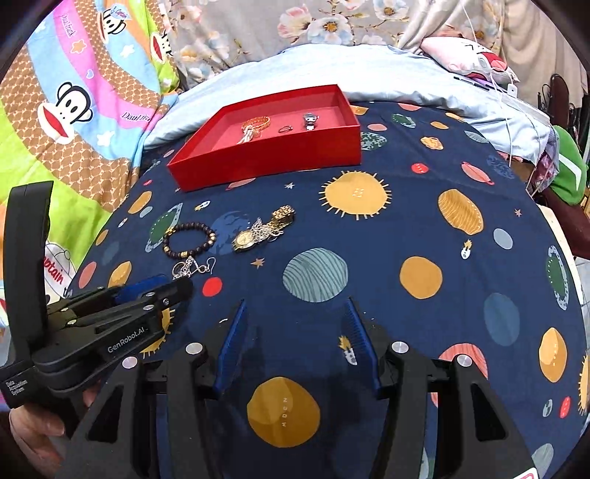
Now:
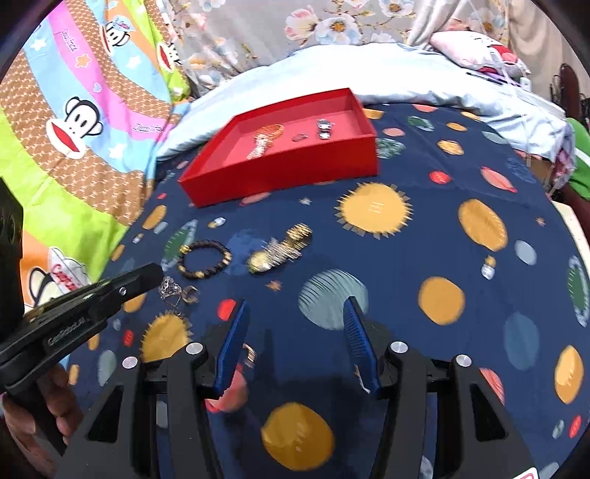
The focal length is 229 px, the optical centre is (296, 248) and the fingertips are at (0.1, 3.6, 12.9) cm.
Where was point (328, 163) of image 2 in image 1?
[314, 152]
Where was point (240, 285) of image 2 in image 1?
[225, 263]
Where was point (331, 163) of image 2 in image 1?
[316, 152]
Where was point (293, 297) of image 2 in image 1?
[278, 274]
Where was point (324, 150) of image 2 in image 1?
[310, 139]
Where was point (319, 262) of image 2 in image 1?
[303, 240]
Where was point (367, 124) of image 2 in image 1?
[352, 118]
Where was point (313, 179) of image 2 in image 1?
[299, 167]
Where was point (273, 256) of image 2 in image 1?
[258, 235]
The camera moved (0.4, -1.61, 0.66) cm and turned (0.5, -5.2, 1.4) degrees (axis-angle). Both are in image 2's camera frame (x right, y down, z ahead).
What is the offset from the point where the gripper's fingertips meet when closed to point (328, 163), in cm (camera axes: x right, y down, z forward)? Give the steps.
Match in image 1: (314, 152)
Lens distortion: too large to triangulate
Depth: about 22.4 cm
Right of the camera: about 3.4 cm
Down from the camera: about -8.7 cm
Offset = (right, down, depth) - fingertips = (3.4, -8.7, 22.4) - (0.1, 3.6, 12.9) = (3.3, -12.3, 9.5) cm
Would closing now pinch that exact spot? no
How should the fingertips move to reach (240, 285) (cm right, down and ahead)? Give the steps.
Match in image 1: (225, 263)
Lens distortion: small
Without the rotation = (225, 263) rotated by (-0.5, 5.2, -1.4) degrees = (248, 266)
Shift in y = 266 - 285 = -19 px
Pixels from centre = 266 - 248 = 18 px
Depth = (focal length * move down - pixels from centre * move ahead) / shift = (229 * (-1.61) - 18 * 0.66) / (-19) = (-368.69 - 11.88) / (-19) = -380.57 / (-19) = 20.0 cm
Right of the camera: about -5.0 cm
Down from the camera: about 3.4 cm
Offset = (right, down, depth) - fingertips = (-5.0, 3.4, 20.0) - (0.1, 3.6, 12.9) = (-5.1, -0.2, 7.1) cm
Would closing now pinch that exact spot? no
